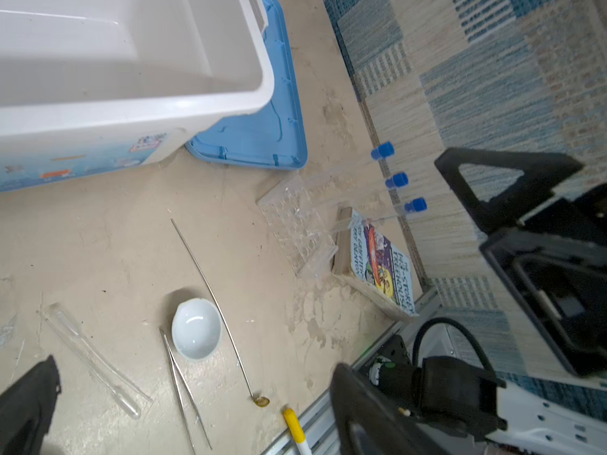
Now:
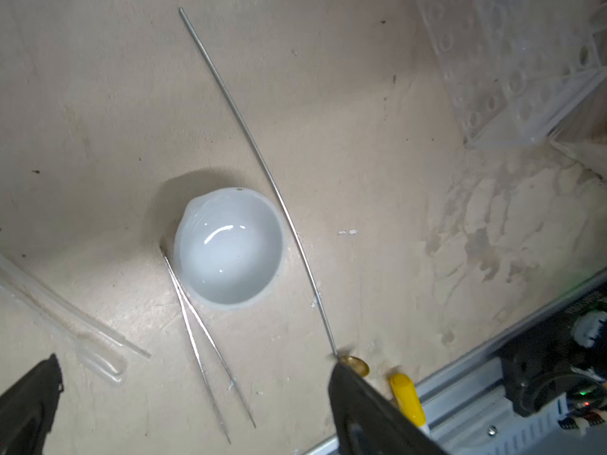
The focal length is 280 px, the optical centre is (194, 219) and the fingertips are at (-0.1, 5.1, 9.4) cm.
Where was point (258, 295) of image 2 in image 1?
[211, 354]
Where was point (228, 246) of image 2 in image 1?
[195, 328]
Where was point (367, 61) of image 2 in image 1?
[248, 239]
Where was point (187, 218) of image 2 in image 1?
[177, 314]
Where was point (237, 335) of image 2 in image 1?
[199, 385]
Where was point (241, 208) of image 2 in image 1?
[201, 308]
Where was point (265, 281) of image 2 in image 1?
[213, 348]
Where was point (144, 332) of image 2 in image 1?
[150, 384]
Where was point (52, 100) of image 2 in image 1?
[115, 257]
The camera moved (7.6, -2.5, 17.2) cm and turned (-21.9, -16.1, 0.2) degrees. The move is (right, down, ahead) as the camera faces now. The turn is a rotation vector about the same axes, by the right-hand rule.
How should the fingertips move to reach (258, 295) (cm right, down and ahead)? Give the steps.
In image 1: (211, 354)
Lens distortion: small, but non-square pixels can throw off triangulation
Depth ≈ 16.2 cm
Right of the camera ≈ 3.7 cm
Down from the camera ≈ 4.1 cm
Offset = (right, down, depth) − fingertips = (3.7, 4.1, 16.2) − (-0.1, 5.1, 9.4) = (3.8, -1.0, 6.8) cm
If I closed now, would that point be between the fingertips? no
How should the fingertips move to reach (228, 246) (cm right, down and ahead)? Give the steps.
In image 1: (195, 328)
Lens distortion: small
With the camera's turn undone = (195, 328) rotated by (21.9, 16.1, -0.2) degrees = (274, 217)
Disparity in x = 274 − 228 = 46 px
Pixels from centre = 274 − 194 = 80 px
Depth = (focal length × move right − pixels from centre × move ahead) / disparity = (280 × 7.6 − 80 × 17.2) / 46 = (2128 − 1376) / 46 = 752 / 46 = 16.3 cm
Right of the camera = (x − centre x) × depth / focal length = (228 − 194) × 16.3 / 280 = 2.0 cm
Down from the camera = (y − centre y) × depth / focal length = (246 − 219) × 16.3 / 280 = 1.6 cm
Offset = (right, down, depth) − fingertips = (2.0, 1.6, 16.3) − (-0.1, 5.1, 9.4) = (2.1, -3.5, 6.9) cm
If I closed now, would that point be between the fingertips? no
